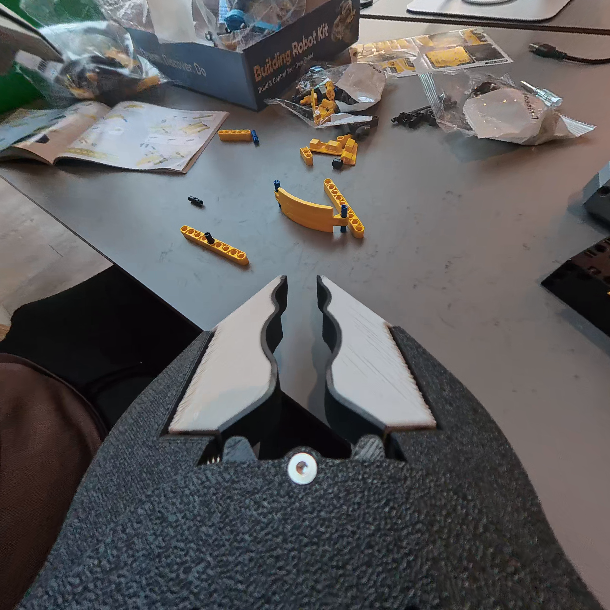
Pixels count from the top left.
Input: Work out how far the spot at pixel (600, 524) is from the camera's viewpoint. Round it.
Output: 11cm
Input: Work out which of the spot at pixel (264, 186) and the spot at pixel (398, 323) is closer to the camera.
Output: the spot at pixel (398, 323)
Input: Quick one: depth of the spot at pixel (378, 89)? Round it.
Output: 27cm
Input: The spot at pixel (304, 368) and the spot at pixel (99, 432): which is further from the camera?
Output: the spot at pixel (99, 432)
Input: What is the distance between the camera and the spot at pixel (439, 41)? Round it.
Output: 37cm
